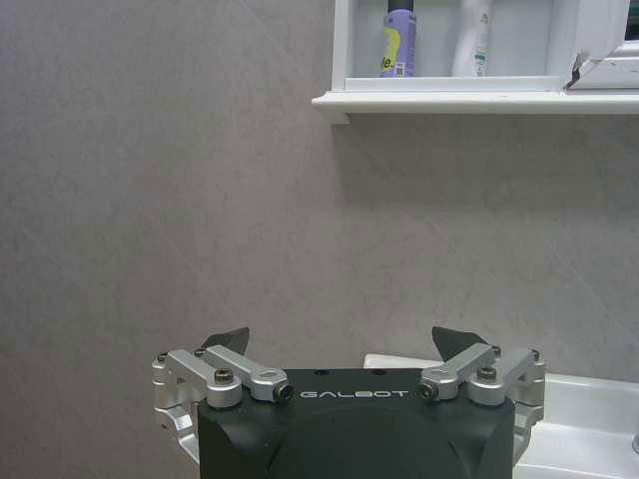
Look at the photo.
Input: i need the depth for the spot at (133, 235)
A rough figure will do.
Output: Estimated at 70 centimeters.
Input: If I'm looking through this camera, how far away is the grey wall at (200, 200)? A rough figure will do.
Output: Its depth is about 66 centimeters.
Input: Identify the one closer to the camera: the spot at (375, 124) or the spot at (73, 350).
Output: The spot at (375, 124) is closest.
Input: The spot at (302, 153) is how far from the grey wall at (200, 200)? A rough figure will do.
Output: Best guess: 19 centimeters.
